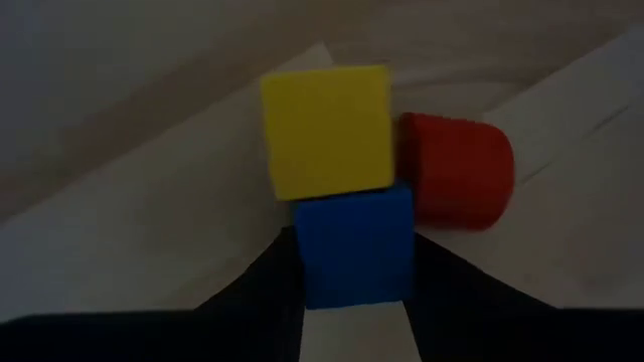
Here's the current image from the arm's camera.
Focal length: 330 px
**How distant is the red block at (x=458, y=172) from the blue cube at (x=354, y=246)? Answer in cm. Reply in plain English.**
Taking depth into account, the blue cube at (x=354, y=246) and the red block at (x=458, y=172) are 3.5 centimeters apart.

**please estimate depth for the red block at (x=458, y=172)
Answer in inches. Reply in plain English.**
From the lens, the red block at (x=458, y=172) is about 3.5 inches away.

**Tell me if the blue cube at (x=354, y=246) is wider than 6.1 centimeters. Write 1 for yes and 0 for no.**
0

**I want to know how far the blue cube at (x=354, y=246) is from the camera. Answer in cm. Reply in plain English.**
The depth of the blue cube at (x=354, y=246) is 8.1 centimeters.

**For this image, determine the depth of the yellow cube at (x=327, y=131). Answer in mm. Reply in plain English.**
Relative to the camera, the yellow cube at (x=327, y=131) sits at a depth of 75 millimeters.

